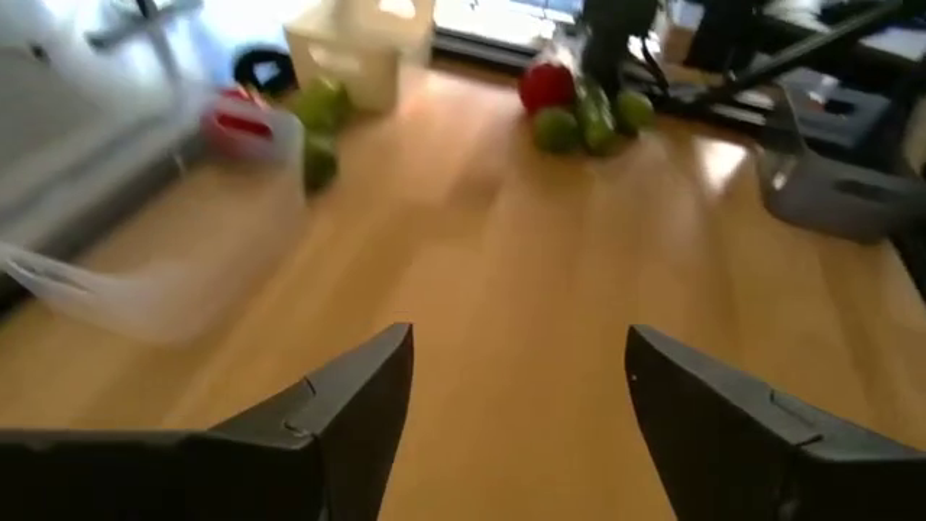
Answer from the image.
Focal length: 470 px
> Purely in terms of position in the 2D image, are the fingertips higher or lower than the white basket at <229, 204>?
lower
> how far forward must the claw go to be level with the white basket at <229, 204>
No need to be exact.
32 centimetres
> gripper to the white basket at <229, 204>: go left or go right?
left
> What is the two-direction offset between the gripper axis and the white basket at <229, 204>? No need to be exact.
23 centimetres to the left, 4 centimetres down
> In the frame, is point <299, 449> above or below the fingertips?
below
